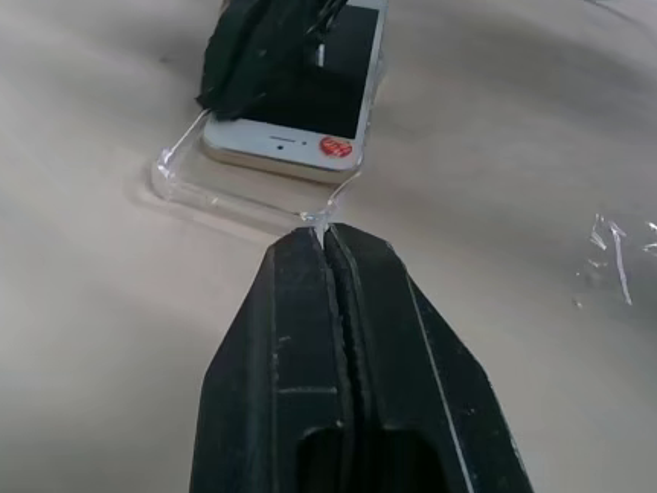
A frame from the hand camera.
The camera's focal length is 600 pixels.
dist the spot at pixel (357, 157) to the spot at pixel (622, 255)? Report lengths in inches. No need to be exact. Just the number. 4
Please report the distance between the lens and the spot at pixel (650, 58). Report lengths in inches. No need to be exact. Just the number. 13
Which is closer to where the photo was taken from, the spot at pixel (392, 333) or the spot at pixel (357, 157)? spot at pixel (392, 333)
